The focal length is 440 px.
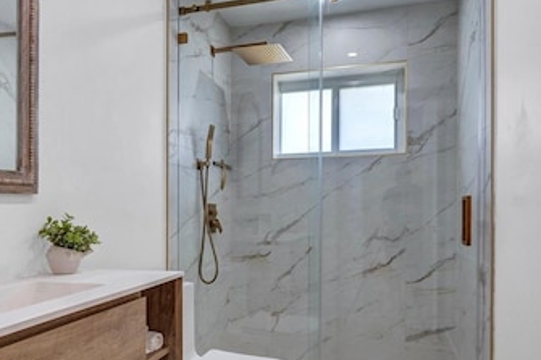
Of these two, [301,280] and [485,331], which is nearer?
[485,331]

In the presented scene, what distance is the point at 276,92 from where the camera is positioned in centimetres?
297

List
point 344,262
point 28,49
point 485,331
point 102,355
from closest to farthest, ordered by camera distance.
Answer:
point 102,355, point 28,49, point 485,331, point 344,262

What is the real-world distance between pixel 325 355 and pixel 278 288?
0.55m

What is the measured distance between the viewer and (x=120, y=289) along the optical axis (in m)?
1.24

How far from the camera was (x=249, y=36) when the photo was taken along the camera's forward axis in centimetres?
298

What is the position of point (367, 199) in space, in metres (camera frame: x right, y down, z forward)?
(0.65, 0.14, 2.97)

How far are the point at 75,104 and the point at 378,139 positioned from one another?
76.2 inches

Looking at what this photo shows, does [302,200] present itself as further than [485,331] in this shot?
Yes

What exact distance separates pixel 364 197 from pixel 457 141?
26.4 inches

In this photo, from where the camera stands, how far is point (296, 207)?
2.90 metres

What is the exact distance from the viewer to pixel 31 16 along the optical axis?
1.50 metres

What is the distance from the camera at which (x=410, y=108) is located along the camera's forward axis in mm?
2937

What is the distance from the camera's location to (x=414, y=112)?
2.93 metres

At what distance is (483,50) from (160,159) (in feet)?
5.60

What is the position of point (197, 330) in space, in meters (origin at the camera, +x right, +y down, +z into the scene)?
(-0.42, 0.87, 2.50)

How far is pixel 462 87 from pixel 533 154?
4.42 feet

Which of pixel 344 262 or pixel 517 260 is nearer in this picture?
pixel 517 260

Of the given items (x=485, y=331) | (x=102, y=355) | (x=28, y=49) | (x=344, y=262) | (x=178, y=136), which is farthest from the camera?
(x=344, y=262)

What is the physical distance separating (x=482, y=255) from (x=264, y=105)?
1612mm

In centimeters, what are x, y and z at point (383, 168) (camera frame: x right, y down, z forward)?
(75, -7, 295)

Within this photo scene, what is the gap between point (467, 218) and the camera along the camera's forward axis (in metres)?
2.43

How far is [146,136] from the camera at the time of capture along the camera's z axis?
2204 millimetres
